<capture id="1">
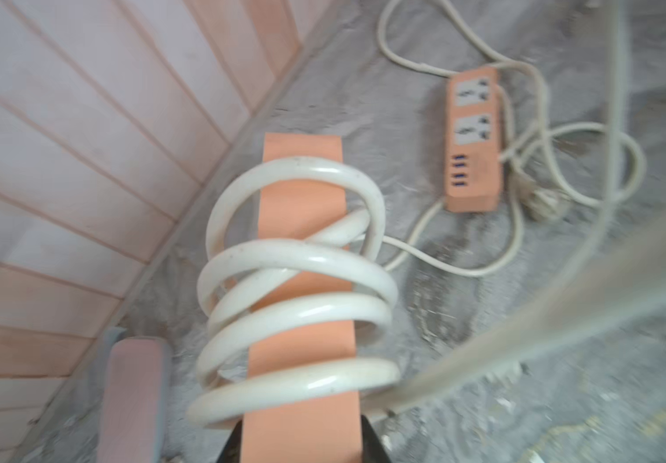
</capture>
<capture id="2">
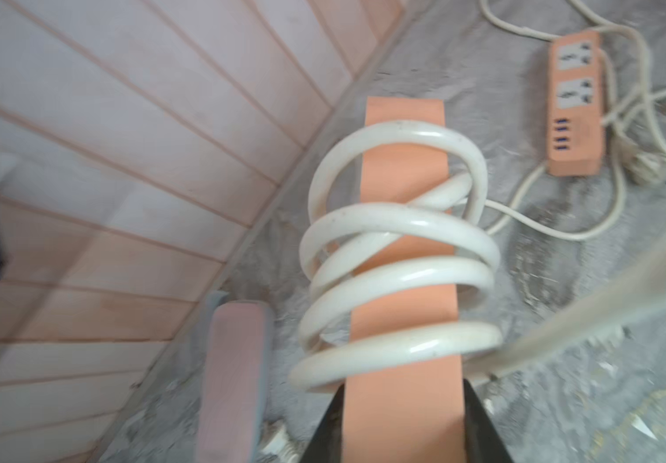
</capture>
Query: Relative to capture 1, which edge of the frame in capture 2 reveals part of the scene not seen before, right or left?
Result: left
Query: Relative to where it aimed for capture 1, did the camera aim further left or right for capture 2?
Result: left
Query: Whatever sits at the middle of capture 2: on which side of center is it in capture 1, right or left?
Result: left
